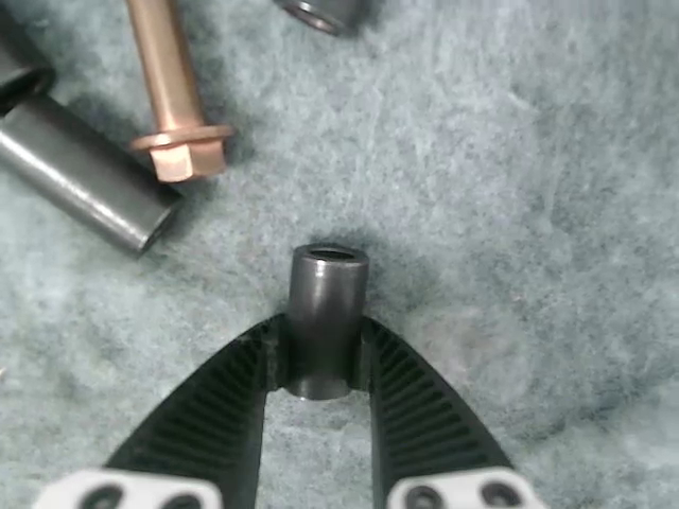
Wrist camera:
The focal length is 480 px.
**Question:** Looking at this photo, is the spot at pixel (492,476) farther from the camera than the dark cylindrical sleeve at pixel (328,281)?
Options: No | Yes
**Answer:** No

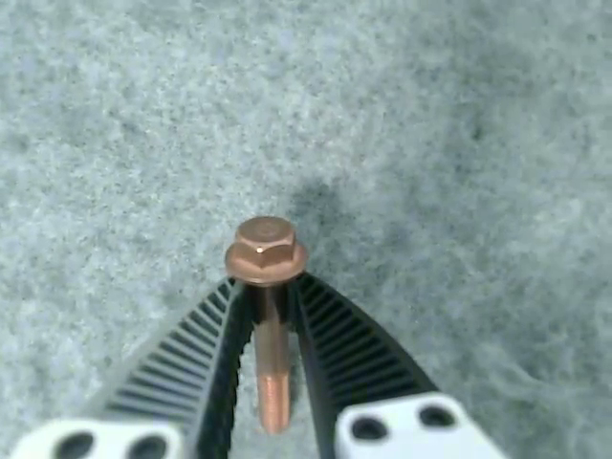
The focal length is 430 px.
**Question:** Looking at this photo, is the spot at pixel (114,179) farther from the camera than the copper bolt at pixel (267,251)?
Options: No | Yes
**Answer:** Yes

